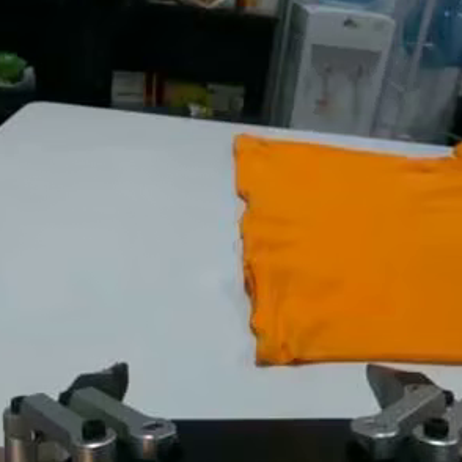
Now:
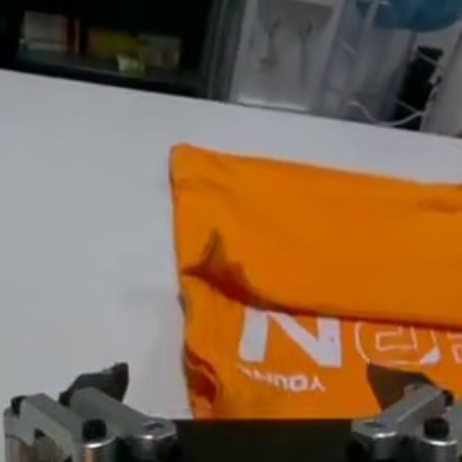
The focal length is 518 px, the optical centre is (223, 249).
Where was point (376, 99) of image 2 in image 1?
[427, 133]
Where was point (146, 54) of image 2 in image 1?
[214, 101]
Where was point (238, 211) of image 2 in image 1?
[291, 194]
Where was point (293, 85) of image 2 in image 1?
[346, 122]
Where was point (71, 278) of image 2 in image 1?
[183, 228]
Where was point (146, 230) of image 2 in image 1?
[229, 205]
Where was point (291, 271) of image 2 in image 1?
[327, 227]
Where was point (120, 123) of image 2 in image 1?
[205, 143]
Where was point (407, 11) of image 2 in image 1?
[451, 51]
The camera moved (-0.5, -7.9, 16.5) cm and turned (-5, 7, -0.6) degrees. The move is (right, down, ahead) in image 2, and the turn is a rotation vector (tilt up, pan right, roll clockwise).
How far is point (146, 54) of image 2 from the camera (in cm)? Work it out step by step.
In image 1: (214, 101)
Lens distortion: small
Without the rotation = (214, 101) rotated by (5, -7, 0.6) degrees = (151, 49)
Parallax in x = 151 - 146 = 5 px, too small to triangulate
Estimated depth ≈ 175.9 cm
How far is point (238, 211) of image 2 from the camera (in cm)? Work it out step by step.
In image 1: (291, 194)
Lens distortion: small
Without the rotation = (291, 194) rotated by (5, -7, 0.6) degrees = (229, 149)
Parallax in y = 149 - 211 = -62 px
Pixels from centre = 149 - 249 = -100 px
Depth = (focal length × move down - pixels from centre × move ahead) / parallax = (518 × (-7.9) - (-100) × 16.5) / (-62) = (-4092.2 - (-1650)) / (-62) = -2442.2 / (-62) = 39.4 cm
